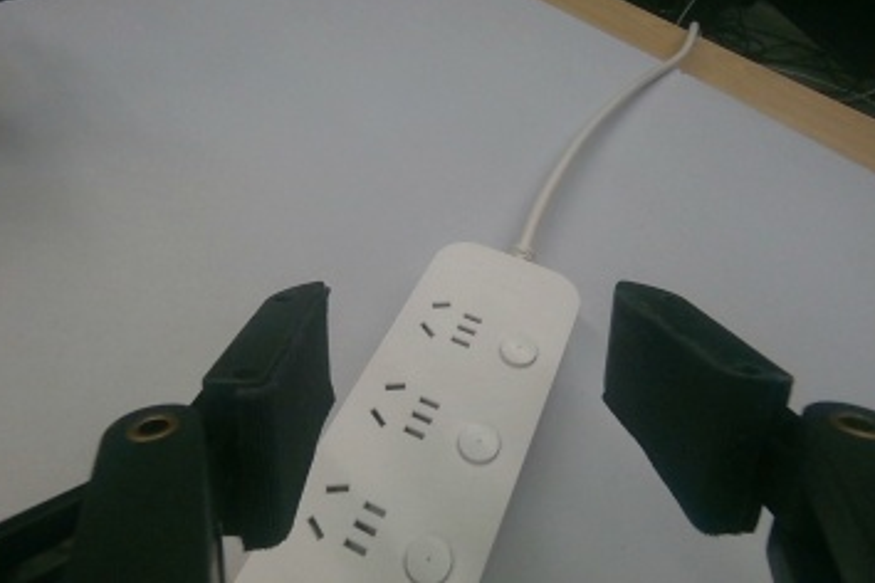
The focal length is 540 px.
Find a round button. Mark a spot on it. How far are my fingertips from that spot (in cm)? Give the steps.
Where the fingertips would meet: at (454, 317), depth: about 11.2 cm
Round button: at (428, 554), depth: about 16.6 cm
Ahead = object depth - fingertip depth = 16.6 - 11.2 = 5.4 cm
Right of the fingertips: about -0.4 cm
Down from the fingertips: about 7.7 cm
Total distance = sqrt(ahead^2 + right^2 + down^2) = sqrt(5.4^2 + (-0.4)^2 + 7.7^2) = 9.4 cm
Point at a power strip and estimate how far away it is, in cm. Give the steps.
Position in the image: (428, 436)
Edges: (349, 398), (510, 495)
Apparent size = sqrt((510 - 349)^2 + (495 - 398)^2) = 188 px
Actual size: about 6.6 cm
Distance = focal length * actual size / apparent size = 540 * 6.6 / 188 = 19.0 cm
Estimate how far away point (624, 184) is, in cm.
32.0
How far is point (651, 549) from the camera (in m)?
0.199
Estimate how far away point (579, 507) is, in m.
0.207
